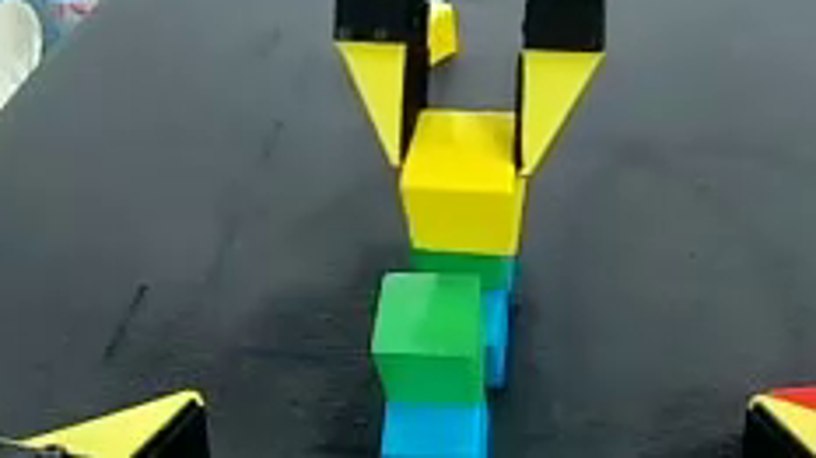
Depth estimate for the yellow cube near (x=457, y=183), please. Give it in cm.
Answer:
19.8
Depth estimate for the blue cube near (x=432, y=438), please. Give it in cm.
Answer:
21.1
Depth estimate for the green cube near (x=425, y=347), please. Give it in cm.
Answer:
20.6
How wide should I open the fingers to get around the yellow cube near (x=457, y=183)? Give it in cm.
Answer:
3.3
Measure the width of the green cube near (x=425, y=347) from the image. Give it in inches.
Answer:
1.3
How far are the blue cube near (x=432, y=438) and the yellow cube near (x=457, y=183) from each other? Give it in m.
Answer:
0.081
